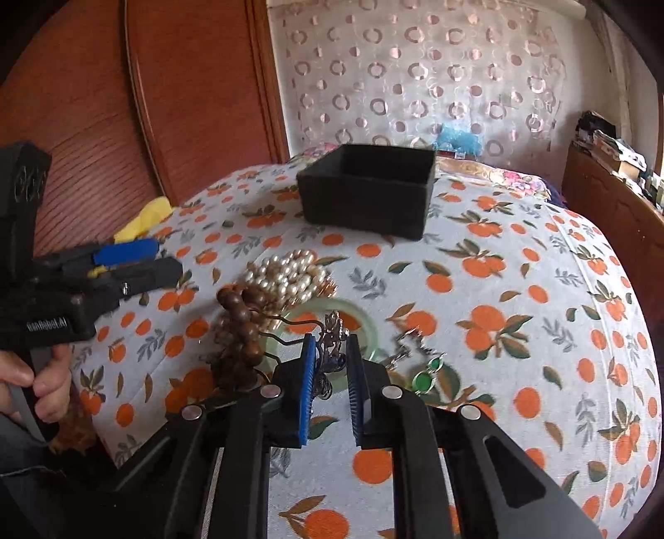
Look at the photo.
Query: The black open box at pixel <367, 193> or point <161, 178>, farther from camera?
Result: point <161, 178>
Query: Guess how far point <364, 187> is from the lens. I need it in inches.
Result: approx. 8.5 in
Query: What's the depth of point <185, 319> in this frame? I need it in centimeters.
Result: approx. 19.2 cm
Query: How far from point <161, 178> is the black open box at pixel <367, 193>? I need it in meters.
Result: approx. 0.876 m
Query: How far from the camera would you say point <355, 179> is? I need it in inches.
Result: approx. 8.5 in
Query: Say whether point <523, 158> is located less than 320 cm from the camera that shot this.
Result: yes
